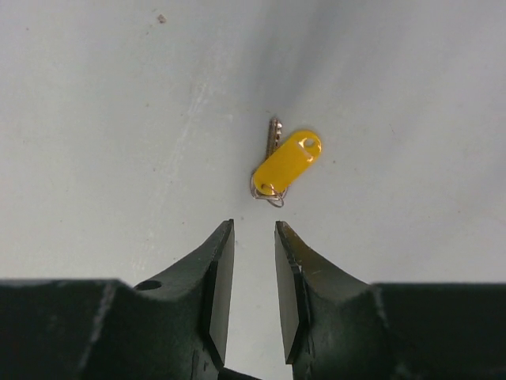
the yellow key depth along approach from the jaw tips: 6 cm
sideways move to the yellow key: 3 cm right
